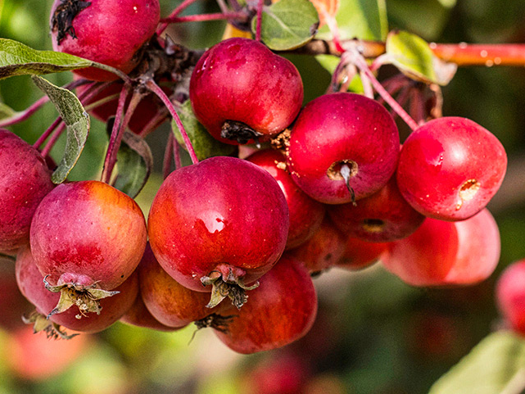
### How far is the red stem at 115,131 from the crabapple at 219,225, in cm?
About 3.7 cm.

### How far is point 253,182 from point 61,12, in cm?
About 5.9 cm.

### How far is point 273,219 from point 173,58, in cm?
About 5.7 cm.

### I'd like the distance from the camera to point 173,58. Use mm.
About 235 mm.

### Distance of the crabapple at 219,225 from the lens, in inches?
About 7.6 in.

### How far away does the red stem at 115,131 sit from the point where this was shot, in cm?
About 21.6 cm.

